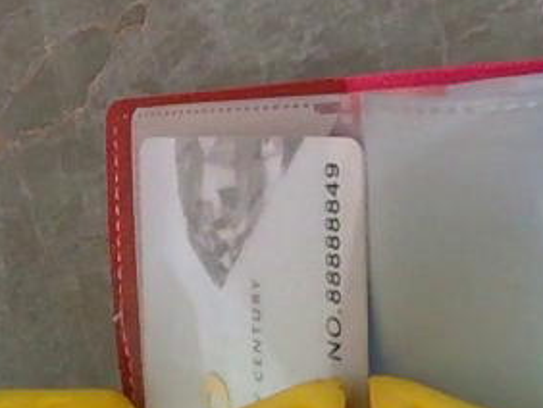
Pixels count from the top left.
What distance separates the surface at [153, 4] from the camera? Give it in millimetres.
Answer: 142 mm
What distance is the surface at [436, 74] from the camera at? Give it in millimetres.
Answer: 90 mm
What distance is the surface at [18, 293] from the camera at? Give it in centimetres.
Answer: 18.6 cm
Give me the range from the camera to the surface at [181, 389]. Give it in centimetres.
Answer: 12.7 cm
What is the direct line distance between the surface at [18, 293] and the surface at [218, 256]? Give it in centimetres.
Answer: 8.8 cm
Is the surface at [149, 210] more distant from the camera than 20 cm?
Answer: No
